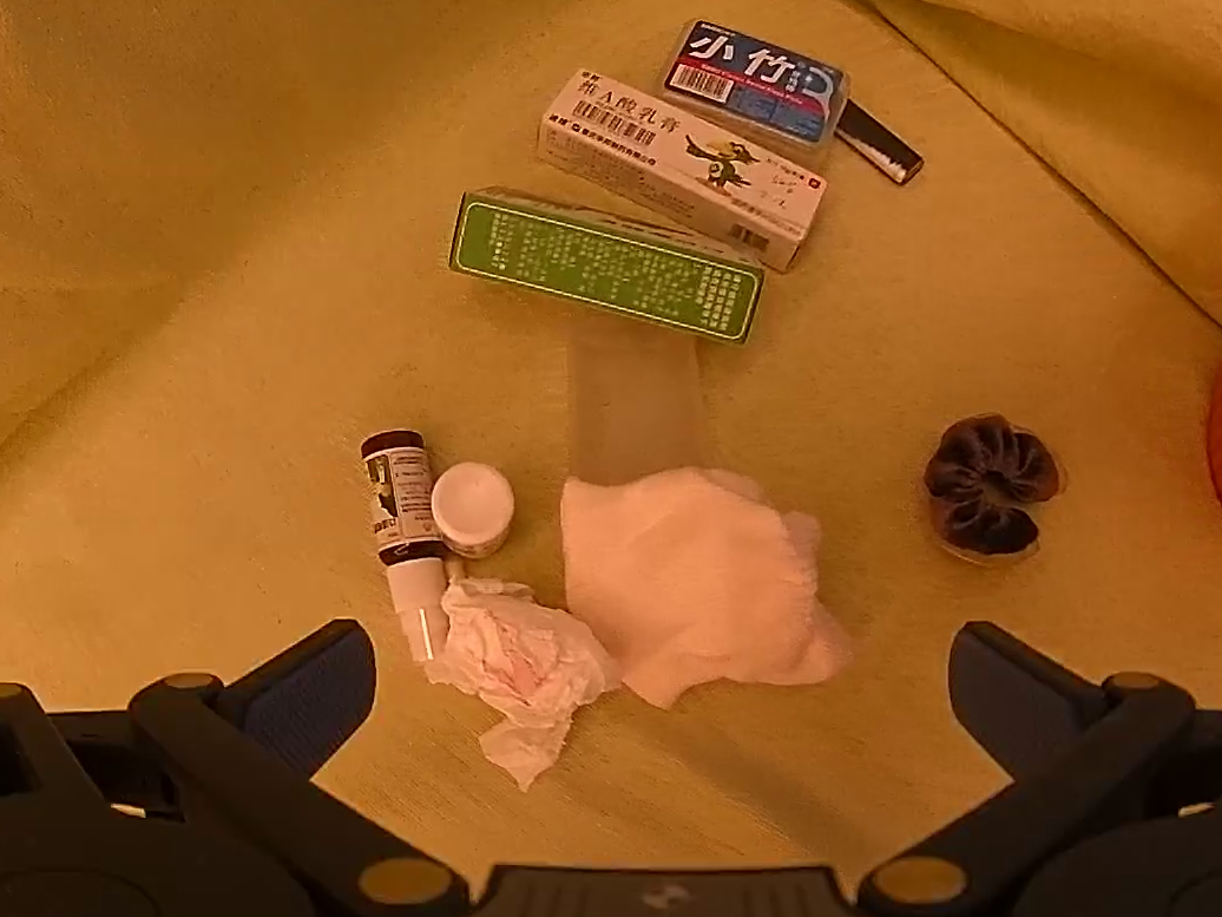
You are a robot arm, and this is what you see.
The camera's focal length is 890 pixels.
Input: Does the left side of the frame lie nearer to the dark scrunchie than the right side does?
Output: No.
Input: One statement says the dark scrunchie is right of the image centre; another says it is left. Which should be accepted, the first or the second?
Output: The first.
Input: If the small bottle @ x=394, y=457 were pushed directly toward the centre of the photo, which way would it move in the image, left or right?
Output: Right.
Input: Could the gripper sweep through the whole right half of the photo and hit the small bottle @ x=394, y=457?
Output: No.
